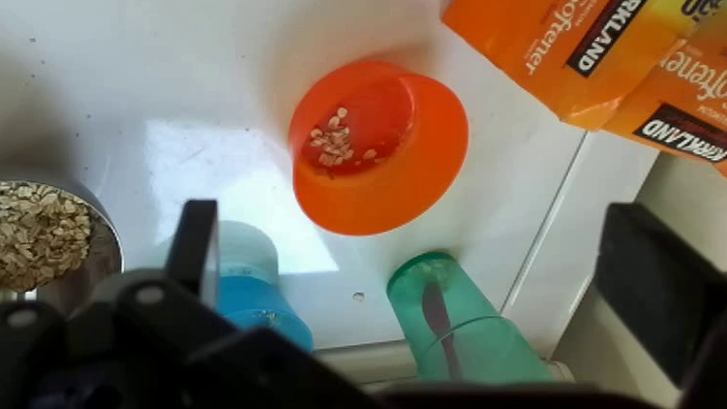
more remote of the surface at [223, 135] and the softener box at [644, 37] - the surface at [223, 135]
